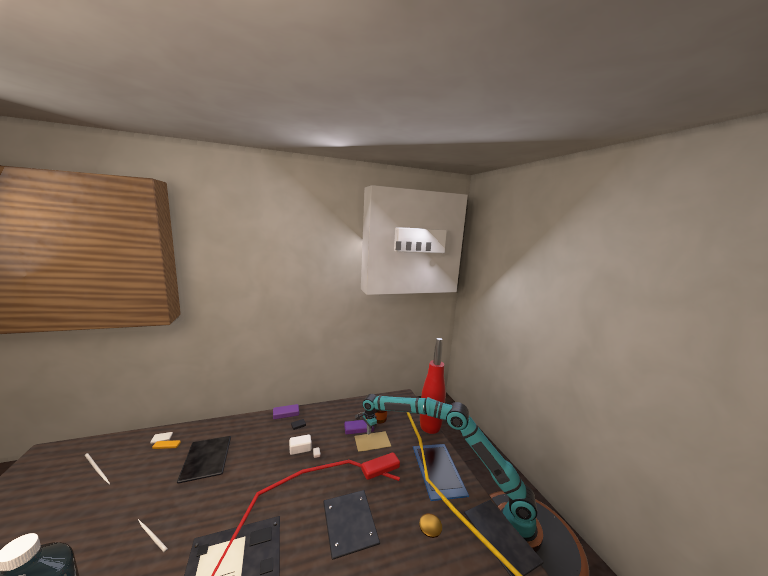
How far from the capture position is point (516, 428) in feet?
8.760

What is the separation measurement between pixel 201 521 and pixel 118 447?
857mm

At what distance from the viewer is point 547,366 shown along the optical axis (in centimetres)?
234.0

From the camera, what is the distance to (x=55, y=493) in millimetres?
1460

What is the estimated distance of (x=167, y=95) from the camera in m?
1.457

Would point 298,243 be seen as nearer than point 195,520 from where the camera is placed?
No

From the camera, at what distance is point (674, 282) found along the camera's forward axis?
61.80 inches

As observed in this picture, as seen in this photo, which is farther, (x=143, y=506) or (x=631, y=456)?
(x=631, y=456)

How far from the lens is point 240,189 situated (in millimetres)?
2536

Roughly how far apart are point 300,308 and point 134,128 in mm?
1872

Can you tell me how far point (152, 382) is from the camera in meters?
2.662

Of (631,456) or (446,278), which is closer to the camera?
(631,456)

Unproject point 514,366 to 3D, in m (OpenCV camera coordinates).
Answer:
(1.205, 0.725, 2.677)

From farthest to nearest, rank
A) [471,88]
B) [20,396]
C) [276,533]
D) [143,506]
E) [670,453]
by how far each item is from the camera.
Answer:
1. [20,396]
2. [670,453]
3. [143,506]
4. [276,533]
5. [471,88]

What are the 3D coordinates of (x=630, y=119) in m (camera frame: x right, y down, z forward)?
(1.211, -0.828, 1.424)

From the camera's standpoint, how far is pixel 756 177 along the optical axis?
129.1 centimetres

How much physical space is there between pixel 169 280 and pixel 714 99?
3312 mm

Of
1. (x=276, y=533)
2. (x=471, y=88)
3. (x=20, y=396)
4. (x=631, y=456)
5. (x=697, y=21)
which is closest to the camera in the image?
(x=697, y=21)

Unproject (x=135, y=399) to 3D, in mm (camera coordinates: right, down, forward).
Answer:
(-2270, 1019, 2648)

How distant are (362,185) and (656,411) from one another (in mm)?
2749

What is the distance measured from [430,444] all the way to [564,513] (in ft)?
4.307

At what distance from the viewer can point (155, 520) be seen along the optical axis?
136.0cm

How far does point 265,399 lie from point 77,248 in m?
1.986
